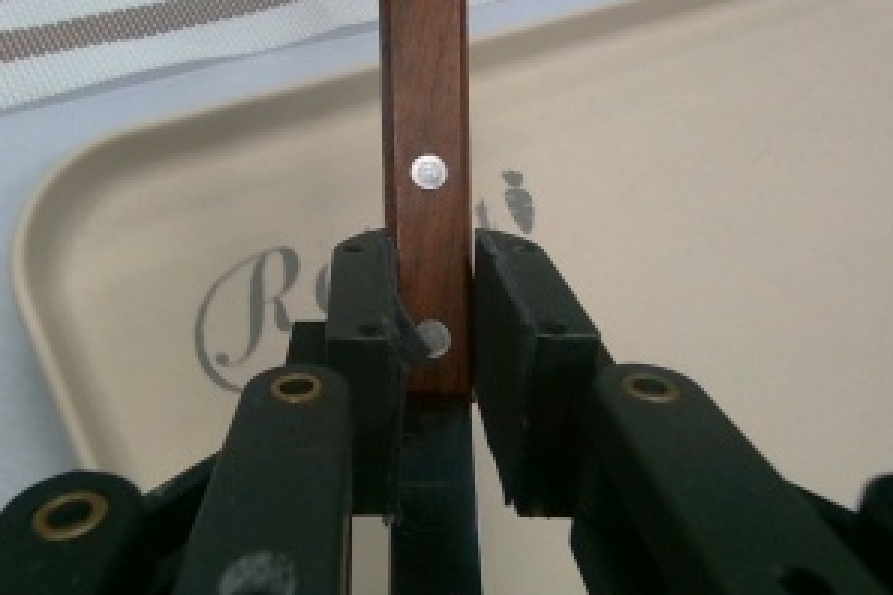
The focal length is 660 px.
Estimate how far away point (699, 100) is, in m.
0.222
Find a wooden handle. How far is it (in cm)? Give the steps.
Position in the image: (434, 280)
Opposite edges: (386, 158), (468, 156)
Size in the image = √((468 − 386)² + (158 − 156)²) = 82 px
True size ≈ 1.2 cm
Distance from the camera = focal length × true size ÷ size in the image = 660 × 1.2 ÷ 82 = 9.7 cm
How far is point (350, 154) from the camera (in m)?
0.175
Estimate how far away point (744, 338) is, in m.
0.182
